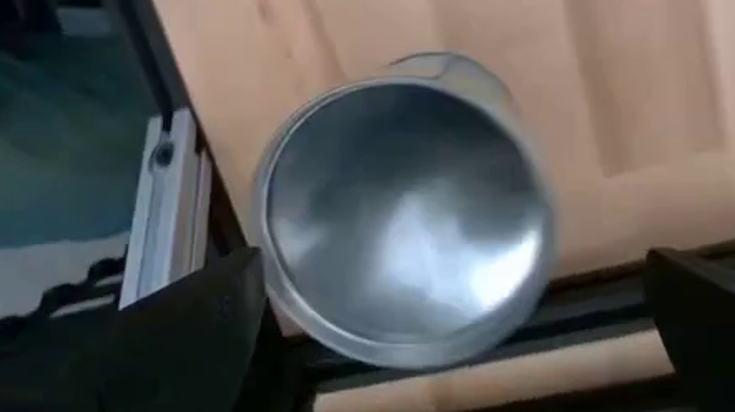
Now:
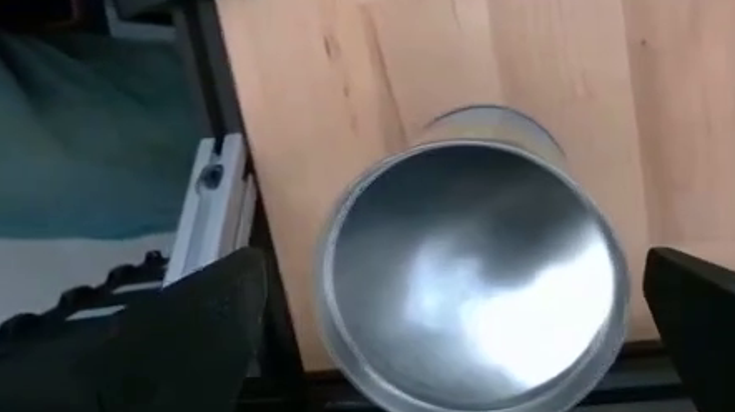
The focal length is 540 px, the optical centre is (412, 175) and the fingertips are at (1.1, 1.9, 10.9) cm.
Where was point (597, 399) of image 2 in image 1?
[563, 327]
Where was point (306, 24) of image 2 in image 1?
out of view
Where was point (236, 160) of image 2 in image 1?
[187, 136]
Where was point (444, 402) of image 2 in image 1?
[401, 340]
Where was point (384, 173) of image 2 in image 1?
[313, 117]
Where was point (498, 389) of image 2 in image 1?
[446, 324]
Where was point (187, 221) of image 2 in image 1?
[142, 204]
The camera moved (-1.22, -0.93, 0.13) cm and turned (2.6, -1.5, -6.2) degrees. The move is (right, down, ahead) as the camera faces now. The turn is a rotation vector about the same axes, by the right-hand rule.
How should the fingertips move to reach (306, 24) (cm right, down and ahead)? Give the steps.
Same point in image 1: out of view, so can't triangulate
Estimated depth ≈ 20.6 cm
Right of the camera = (x - centre x) * depth / focal length = (306 - 412) * 20.6 / 540 = -4.0 cm
Down from the camera = (y - centre y) * depth / focal length = (24 - 175) * 20.6 / 540 = -5.8 cm
From the fingertips = (right, down, depth) - fingertips = (-4.0, -5.8, 20.6) - (1.1, 1.9, 10.9) = (-5.1, -7.7, 9.7) cm
Between the fingers? no
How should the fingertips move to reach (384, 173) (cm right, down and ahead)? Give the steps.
Same point in image 1: (313, 117)
Lens distortion: small
With the camera's turn undone = (313, 117) rotated by (-2.6, 1.5, 6.2) degrees = (333, 132)
Disparity in x = 333 - 384 = -51 px
Pixels from centre = 333 - 412 = -79 px
Depth = (focal length * move right - pixels from centre * move ahead) / disparity = (540 * (-1.22) - (-79) * 0.13) / (-51) = (-658.8 - (-10.27)) / (-51) = -648.53 / (-51) = 12.7 cm
Right of the camera = (x - centre x) * depth / focal length = (384 - 412) * 12.7 / 540 = -0.7 cm
Down from the camera = (y - centre y) * depth / focal length = (173 - 175) * 12.7 / 540 = 0.0 cm
From the fingertips = (right, down, depth) - fingertips = (-0.7, 0.0, 12.7) - (1.1, 1.9, 10.9) = (-1.8, -1.9, 1.8) cm
Between the fingers? no
